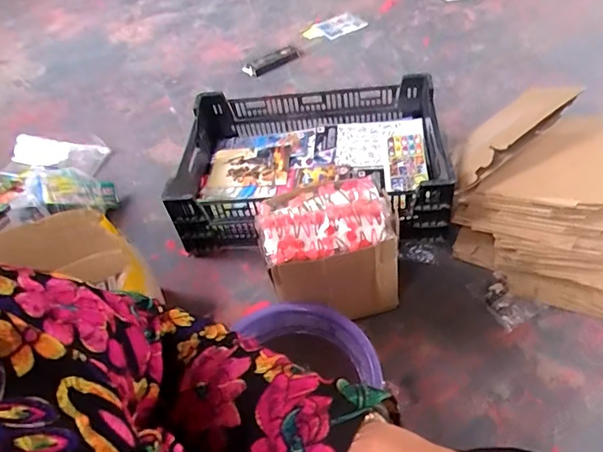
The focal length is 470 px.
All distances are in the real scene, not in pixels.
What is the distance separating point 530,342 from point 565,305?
0.119m

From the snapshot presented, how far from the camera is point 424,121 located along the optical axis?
1200 millimetres

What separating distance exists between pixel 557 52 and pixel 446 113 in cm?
44.8

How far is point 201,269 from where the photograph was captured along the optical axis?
1153 millimetres

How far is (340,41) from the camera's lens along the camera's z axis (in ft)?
5.577

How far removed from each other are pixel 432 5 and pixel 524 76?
648 millimetres

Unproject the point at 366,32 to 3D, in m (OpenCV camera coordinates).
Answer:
(0.239, -0.709, 1.737)

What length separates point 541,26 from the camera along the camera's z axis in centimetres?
147.9

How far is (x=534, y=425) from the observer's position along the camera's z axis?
30.78 inches

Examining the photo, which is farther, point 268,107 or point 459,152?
point 268,107

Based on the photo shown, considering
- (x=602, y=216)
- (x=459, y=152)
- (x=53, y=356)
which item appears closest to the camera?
(x=53, y=356)

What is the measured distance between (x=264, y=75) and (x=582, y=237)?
112.6 centimetres

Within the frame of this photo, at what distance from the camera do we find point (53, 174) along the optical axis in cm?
126.7

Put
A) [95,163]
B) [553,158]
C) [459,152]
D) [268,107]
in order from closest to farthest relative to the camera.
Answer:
[553,158] → [459,152] → [268,107] → [95,163]

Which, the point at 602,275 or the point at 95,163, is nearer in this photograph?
the point at 602,275

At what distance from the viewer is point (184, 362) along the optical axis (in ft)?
0.993

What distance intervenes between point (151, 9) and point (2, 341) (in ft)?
8.212

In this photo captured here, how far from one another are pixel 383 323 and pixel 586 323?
37.4cm

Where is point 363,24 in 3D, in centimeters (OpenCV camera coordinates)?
(22.4, -73.1, 172.6)

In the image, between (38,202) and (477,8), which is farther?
(477,8)

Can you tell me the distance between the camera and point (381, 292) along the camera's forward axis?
90.0 cm

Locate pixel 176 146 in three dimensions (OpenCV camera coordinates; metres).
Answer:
(-0.424, -0.269, 1.615)

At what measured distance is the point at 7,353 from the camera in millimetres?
176
